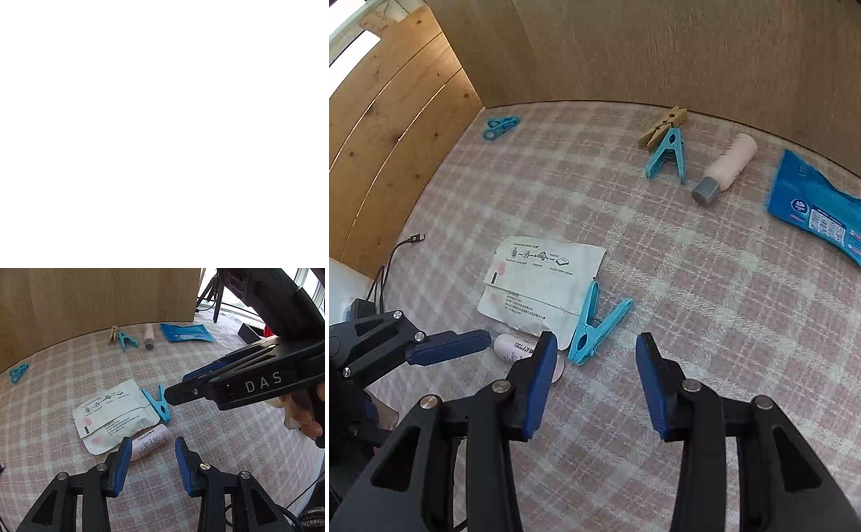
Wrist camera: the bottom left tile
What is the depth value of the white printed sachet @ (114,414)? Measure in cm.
15.2 cm
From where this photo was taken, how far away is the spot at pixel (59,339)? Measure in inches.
8.4 in
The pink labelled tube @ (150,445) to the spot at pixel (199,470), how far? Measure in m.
0.074 m
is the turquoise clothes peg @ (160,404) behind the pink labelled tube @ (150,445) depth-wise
yes
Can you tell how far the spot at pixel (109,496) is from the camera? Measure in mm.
60 mm
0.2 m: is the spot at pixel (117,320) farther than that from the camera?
yes
